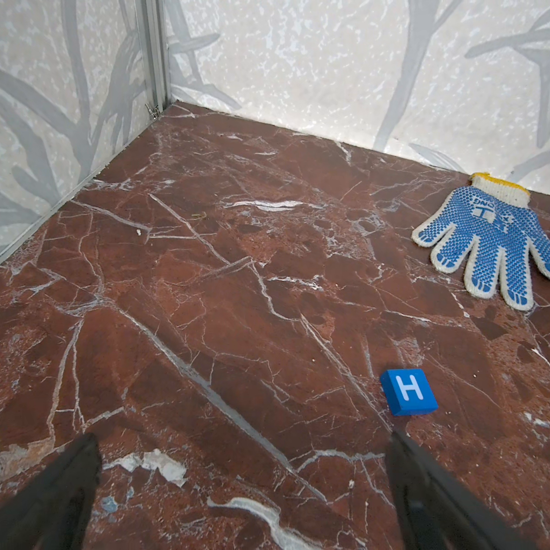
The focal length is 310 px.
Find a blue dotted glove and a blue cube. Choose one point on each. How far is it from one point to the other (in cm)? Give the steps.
Blue dotted glove: pixel (485, 220), depth ≈ 38.3 cm
Blue cube: pixel (405, 386), depth ≈ 23.8 cm
Gap in the image plane ≈ 22.8 cm
Depth gap = 38.3 − 23.8 = 14.5 cm
Straight-line distance = √(gap in the image plane² + depth gap²) = √(22.8² + 14.5²) = 27.0 cm
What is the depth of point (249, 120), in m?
0.506
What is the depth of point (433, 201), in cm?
41.2
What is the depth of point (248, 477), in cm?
20.7
